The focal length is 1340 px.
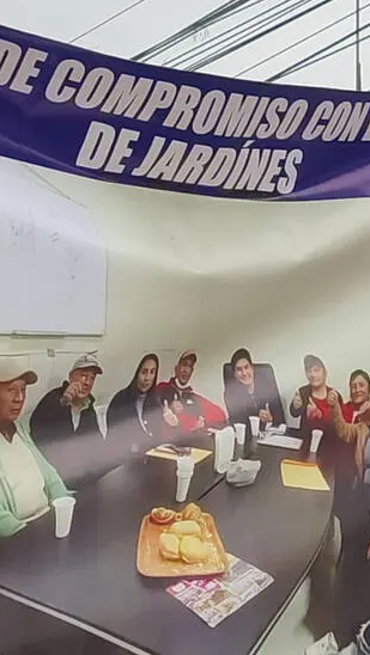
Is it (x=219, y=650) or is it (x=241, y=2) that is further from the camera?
(x=241, y=2)

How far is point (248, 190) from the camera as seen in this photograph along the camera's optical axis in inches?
109

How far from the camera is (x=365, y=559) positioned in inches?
107

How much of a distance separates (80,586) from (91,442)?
0.26 meters

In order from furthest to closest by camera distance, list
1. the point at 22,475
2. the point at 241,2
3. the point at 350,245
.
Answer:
the point at 241,2 → the point at 350,245 → the point at 22,475

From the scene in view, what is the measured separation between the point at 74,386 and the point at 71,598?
384 mm

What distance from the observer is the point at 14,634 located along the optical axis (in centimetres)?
235

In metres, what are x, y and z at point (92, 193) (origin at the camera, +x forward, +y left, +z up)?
(2.60, 0.18, 0.26)

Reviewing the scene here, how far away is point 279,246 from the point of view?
110 inches

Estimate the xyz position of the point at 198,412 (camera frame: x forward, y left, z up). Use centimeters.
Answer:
(265, -3, -17)

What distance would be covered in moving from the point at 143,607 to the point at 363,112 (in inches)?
44.8

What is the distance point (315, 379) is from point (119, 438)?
0.48 metres

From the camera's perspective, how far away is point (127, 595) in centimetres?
247

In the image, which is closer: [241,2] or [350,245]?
[350,245]

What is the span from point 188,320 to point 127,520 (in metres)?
0.43

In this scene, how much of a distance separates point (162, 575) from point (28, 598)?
0.27 m

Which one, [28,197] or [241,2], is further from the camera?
[241,2]

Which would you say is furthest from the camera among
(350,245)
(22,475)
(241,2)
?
(241,2)

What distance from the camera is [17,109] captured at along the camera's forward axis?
8.22 ft

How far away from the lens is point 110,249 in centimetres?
258

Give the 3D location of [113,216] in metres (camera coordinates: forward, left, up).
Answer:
(2.60, 0.14, 0.22)

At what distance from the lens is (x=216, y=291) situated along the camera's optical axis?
2723 mm

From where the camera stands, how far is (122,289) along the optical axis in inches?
102
